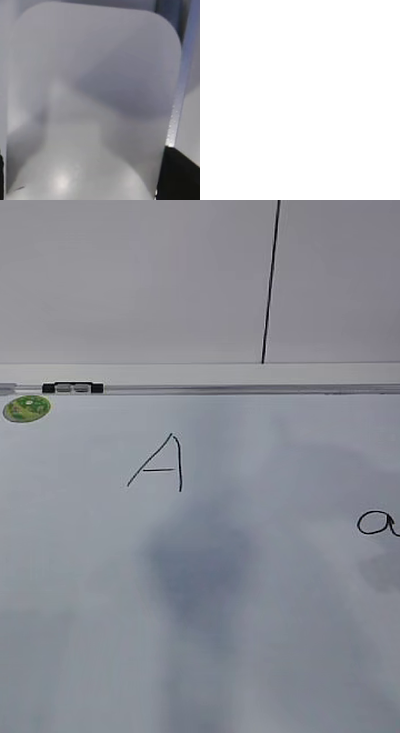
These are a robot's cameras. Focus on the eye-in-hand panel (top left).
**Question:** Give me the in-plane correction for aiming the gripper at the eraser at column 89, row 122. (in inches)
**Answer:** Right 0.1 in and up 1.0 in.

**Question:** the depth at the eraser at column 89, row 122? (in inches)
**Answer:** 4.1 in.

